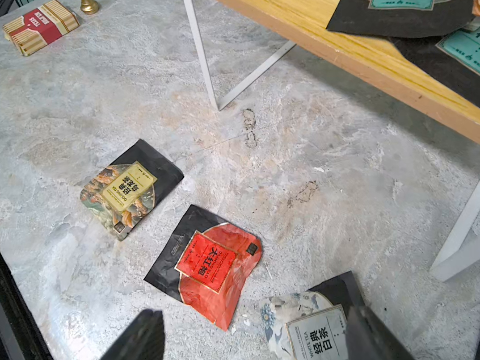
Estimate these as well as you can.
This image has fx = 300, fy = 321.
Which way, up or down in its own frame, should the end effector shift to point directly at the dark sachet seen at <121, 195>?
Down

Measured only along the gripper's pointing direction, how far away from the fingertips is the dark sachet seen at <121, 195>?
20.1 cm

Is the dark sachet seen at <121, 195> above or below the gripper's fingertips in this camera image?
Above

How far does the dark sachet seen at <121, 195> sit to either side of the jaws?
Left 13.7 cm

